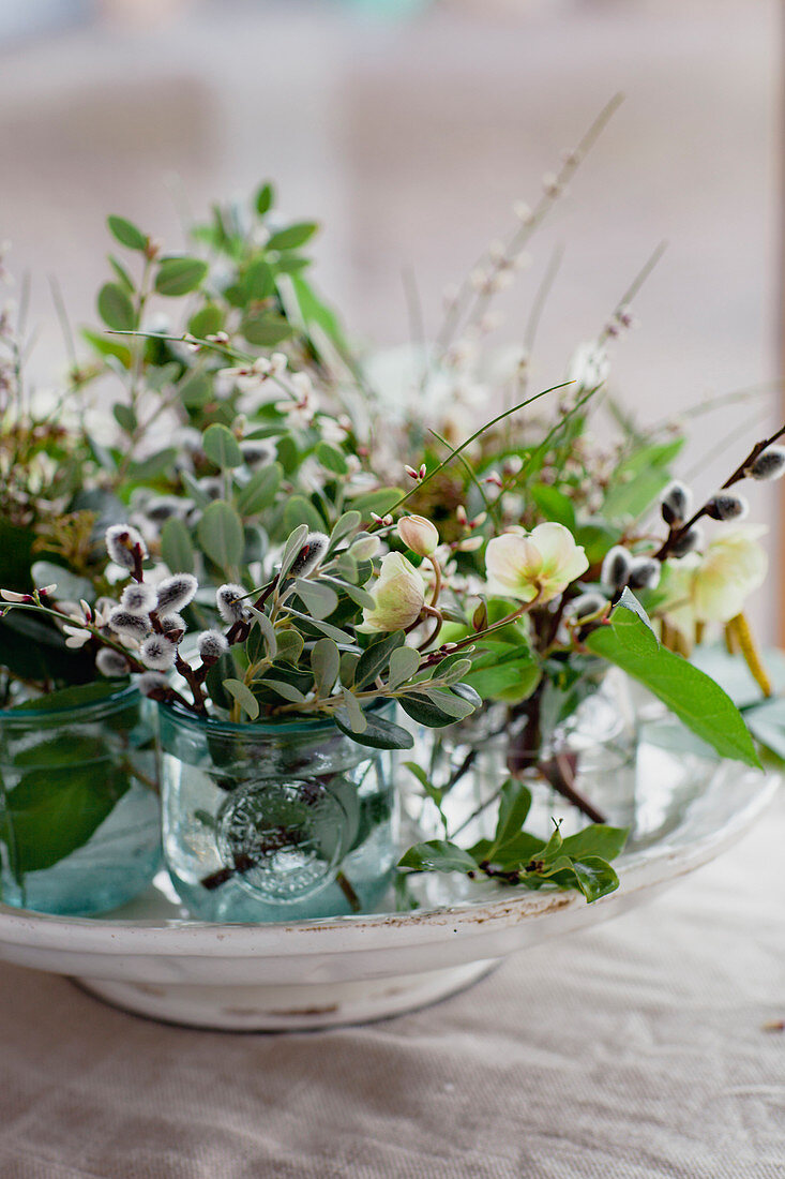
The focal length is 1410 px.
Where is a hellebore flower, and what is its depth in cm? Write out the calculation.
Location: (715, 579)
Edge pixels: (668, 620), (766, 530)
Apparent size = √((766 − 668)² + (620 − 530)²) = 133 px
Real size ≈ 4.8 cm
Depth = focal length × real size ÷ apparent size = 1410 × 4.8 ÷ 133 = 50.9 cm
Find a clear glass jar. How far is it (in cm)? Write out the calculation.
Location: (274, 817)
Edge pixels: (164, 781), (395, 857)
Apparent size = √((395 − 164)² + (857 − 781)²) = 243 px
Real size ≈ 8.0 cm
Depth = focal length × real size ÷ apparent size = 1410 × 8.0 ÷ 243 = 46.4 cm
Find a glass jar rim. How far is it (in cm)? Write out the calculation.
Location: (255, 726)
Edge pixels: (161, 714), (394, 702)
Apparent size = √((394 − 161)² + (714 − 702)²) = 233 px
Real size ≈ 7.4 cm
Depth = focal length × real size ÷ apparent size = 1410 × 7.4 ÷ 233 = 44.8 cm
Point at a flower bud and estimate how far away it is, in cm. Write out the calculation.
Location: (395, 596)
Edge pixels: (383, 629), (405, 556)
Apparent size = √((405 − 383)² + (629 − 556)²) = 76 px
Real size ≈ 2.3 cm
Depth = focal length × real size ÷ apparent size = 1410 × 2.3 ÷ 76 = 42.7 cm
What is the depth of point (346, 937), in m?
0.45
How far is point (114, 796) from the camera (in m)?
0.49
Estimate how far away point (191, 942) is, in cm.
44.6
